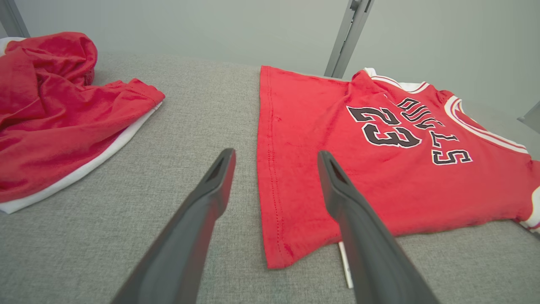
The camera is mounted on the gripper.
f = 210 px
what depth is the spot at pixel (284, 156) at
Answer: Its depth is about 21.0 cm.
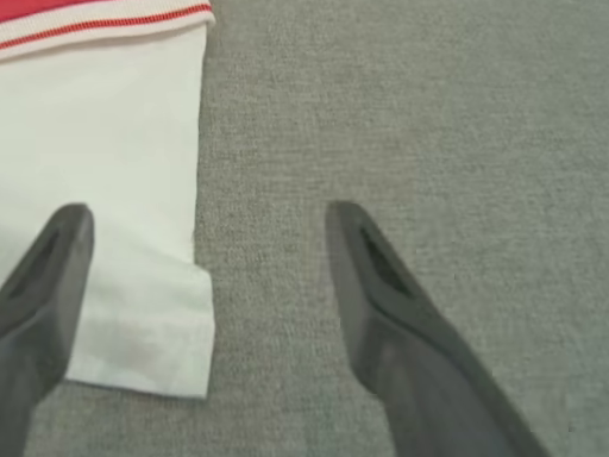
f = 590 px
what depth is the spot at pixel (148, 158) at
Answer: Its depth is about 15.6 cm.
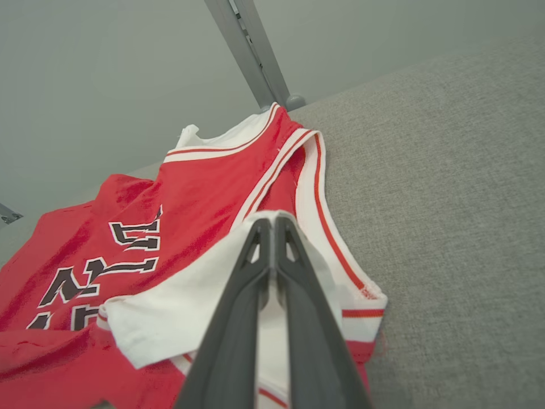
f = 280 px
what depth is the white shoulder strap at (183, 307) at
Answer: Its depth is about 14.2 cm.
